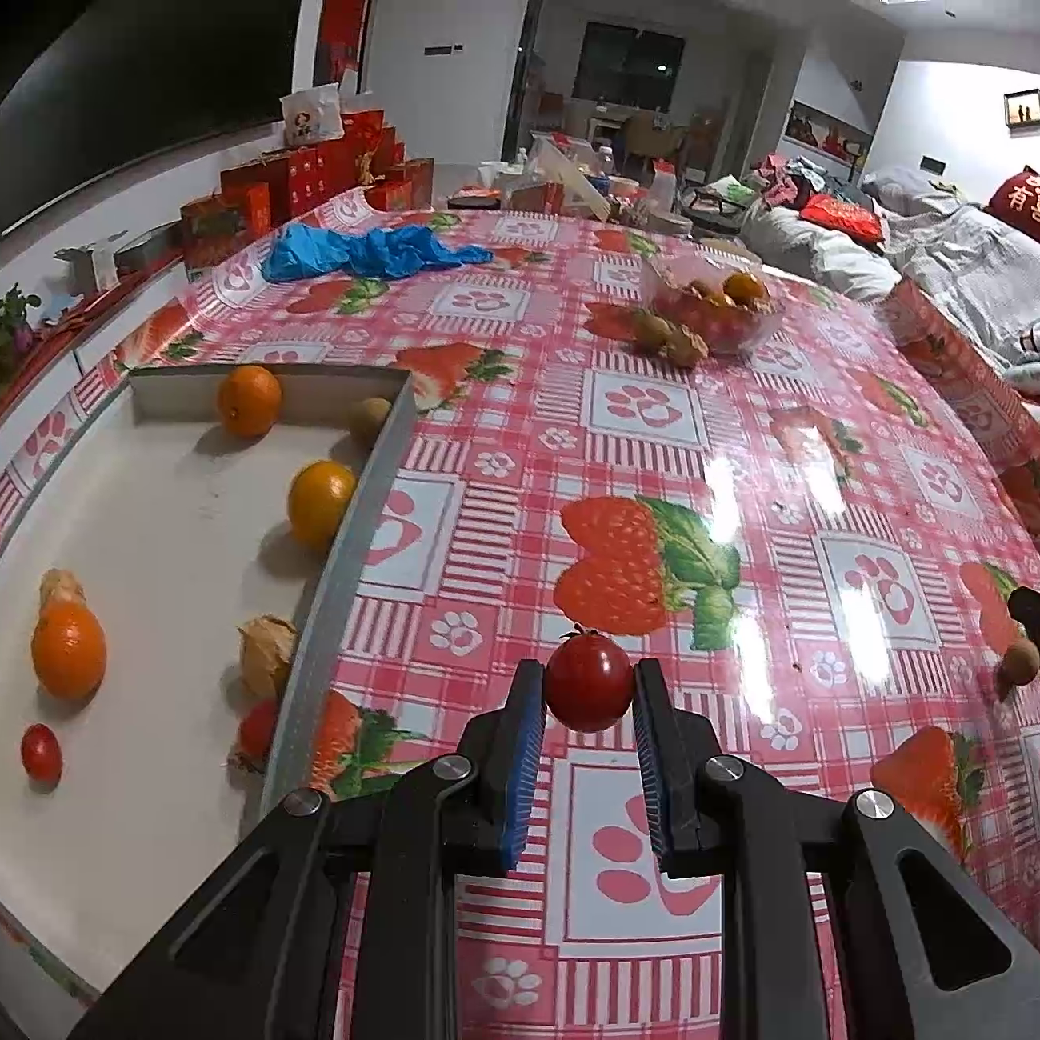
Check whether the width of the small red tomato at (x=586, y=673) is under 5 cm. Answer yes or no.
Yes
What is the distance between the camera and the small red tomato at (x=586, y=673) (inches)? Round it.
Around 4 in
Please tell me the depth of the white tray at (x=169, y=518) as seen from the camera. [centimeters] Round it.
Around 18 cm
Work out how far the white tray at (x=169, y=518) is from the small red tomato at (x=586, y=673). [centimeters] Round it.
Around 22 cm
